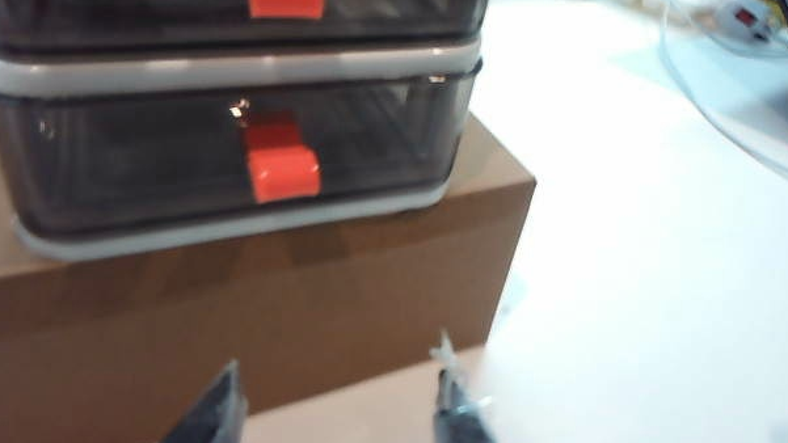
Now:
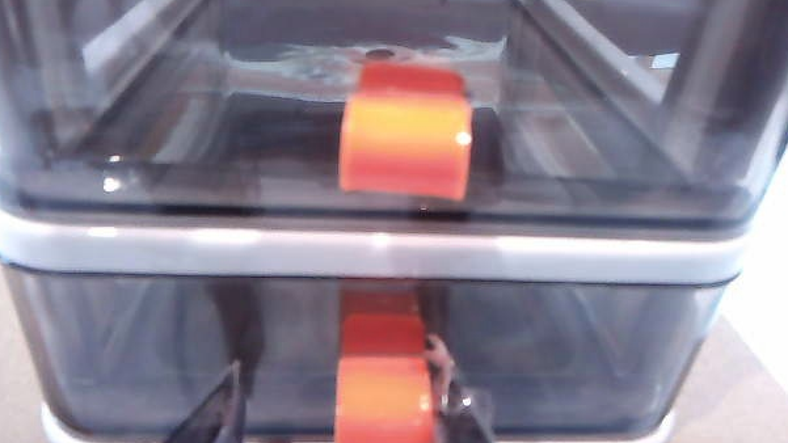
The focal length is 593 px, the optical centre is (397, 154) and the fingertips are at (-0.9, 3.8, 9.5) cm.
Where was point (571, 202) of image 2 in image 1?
[379, 27]
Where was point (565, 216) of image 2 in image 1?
[379, 37]
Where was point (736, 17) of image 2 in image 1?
out of view
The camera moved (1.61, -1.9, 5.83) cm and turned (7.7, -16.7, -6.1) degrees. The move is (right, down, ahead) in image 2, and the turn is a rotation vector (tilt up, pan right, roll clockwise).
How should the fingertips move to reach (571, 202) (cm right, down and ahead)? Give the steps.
Match in image 1: (379, 27)
Lens distortion: small
Corrected for the turn = (379, 27) rotated by (-7.7, 16.7, 6.1) degrees = (564, 114)
Parallax in y = 114 - 202 = -88 px
Pixels from centre = 114 - 154 = -40 px
Depth = (focal length * move down - pixels from centre * move ahead) / parallax = (593 * (-1.9) - (-40) * 5.83) / (-88) = (-1126.7 - (-233.2)) / (-88) = -893.5 / (-88) = 10.2 cm
Right of the camera = (x - centre x) * depth / focal length = (571 - 397) * 10.2 / 593 = 3.0 cm
Down from the camera = (y - centre y) * depth / focal length = (202 - 154) * 10.2 / 593 = 0.8 cm
From the fingertips = (right, down, depth) - fingertips = (3.0, 0.8, 10.2) - (-0.9, 3.8, 9.5) = (3.9, -3.0, 0.7) cm
Would the fingertips close on that exact spot? no
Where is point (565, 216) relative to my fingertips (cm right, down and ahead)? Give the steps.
Match in image 1: (379, 37)
Lens distortion: small
Corrected for the turn = (379, 37) rotated by (-7.7, 16.7, 6.1) degrees = (563, 124)
Parallax in y = 124 - 216 = -92 px
Pixels from centre = 124 - 154 = -30 px
Depth = (focal length * move down - pixels from centre * move ahead) / parallax = (593 * (-1.9) - (-30) * 5.83) / (-92) = (-1126.7 - (-174.9)) / (-92) = -951.8 / (-92) = 10.3 cm
Right of the camera = (x - centre x) * depth / focal length = (565 - 397) * 10.3 / 593 = 2.9 cm
Down from the camera = (y - centre y) * depth / focal length = (216 - 154) * 10.3 / 593 = 1.1 cm
From the fingertips = (right, down, depth) - fingertips = (2.9, 1.1, 10.3) - (-0.9, 3.8, 9.5) = (3.8, -2.7, 0.8) cm
Would the fingertips close on that exact spot? no
